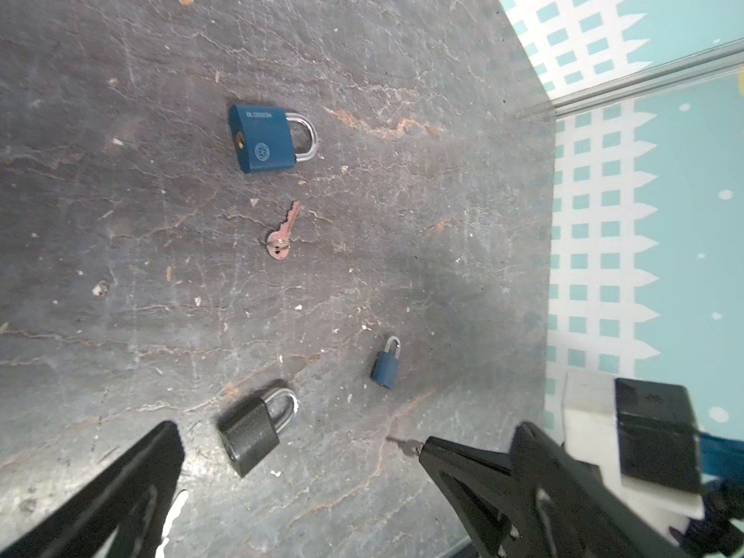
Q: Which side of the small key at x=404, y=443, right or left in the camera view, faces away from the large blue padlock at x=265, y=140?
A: right
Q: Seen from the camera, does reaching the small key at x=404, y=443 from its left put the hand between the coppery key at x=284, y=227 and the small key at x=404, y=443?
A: yes
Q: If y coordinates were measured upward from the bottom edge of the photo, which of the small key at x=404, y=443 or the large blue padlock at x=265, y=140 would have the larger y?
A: the large blue padlock
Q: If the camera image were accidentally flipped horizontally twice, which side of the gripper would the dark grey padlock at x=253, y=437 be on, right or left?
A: left
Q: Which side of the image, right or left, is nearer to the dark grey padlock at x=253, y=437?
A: left
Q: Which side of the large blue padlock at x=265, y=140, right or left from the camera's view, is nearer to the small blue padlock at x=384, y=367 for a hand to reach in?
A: right
